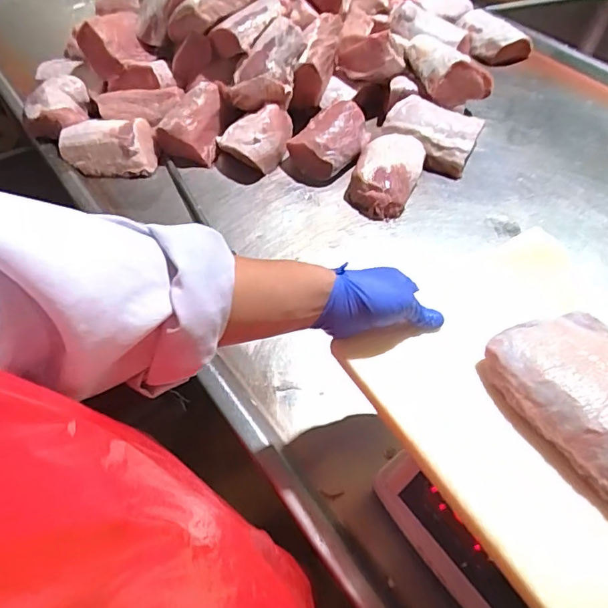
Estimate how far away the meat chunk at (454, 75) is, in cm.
100.0
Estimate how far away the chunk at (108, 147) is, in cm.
92.6
